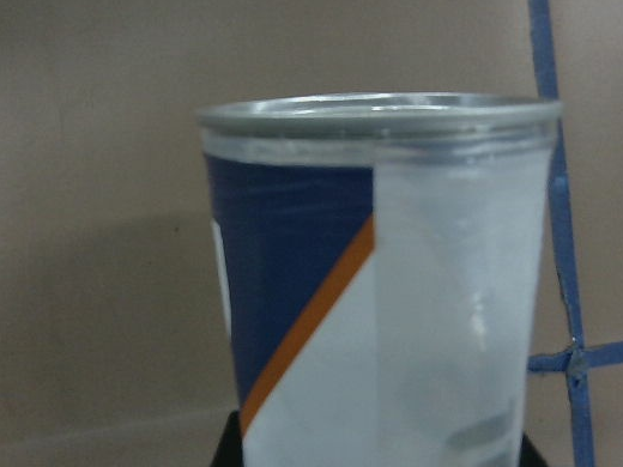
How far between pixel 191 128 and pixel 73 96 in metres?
0.044

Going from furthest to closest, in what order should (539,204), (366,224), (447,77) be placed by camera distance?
(447,77) → (539,204) → (366,224)

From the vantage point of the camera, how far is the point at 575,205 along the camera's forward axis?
0.239 metres

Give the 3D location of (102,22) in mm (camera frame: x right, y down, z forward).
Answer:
(-78, -79, 208)

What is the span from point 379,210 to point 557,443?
0.590 ft

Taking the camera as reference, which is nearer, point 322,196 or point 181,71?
point 322,196

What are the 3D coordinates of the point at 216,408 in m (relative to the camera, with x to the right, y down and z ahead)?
(-0.037, 0.069, 0.219)

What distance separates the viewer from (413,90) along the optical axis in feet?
0.742

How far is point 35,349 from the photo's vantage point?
20.9cm

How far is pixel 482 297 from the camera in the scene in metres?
0.132

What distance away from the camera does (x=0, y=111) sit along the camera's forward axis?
204 mm

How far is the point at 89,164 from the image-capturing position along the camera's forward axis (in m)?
0.209

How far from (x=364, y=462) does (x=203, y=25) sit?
168mm

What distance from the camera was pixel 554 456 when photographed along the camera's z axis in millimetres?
241

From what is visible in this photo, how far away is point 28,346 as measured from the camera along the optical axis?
0.208 meters

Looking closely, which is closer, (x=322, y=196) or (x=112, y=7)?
(x=322, y=196)

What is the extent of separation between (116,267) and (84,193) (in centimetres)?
3.0

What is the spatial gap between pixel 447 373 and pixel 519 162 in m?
0.055

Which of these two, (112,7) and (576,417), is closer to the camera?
(112,7)

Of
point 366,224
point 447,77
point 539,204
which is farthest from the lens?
point 447,77

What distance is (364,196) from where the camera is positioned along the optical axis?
123 mm

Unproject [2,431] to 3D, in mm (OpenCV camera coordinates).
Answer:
(-114, 73, 208)

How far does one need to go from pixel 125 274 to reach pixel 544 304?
0.573 ft
